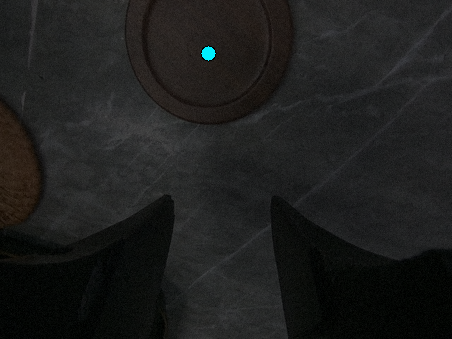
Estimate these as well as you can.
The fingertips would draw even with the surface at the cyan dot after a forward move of 6.2 cm.
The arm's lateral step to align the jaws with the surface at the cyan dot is 0.8 cm left.
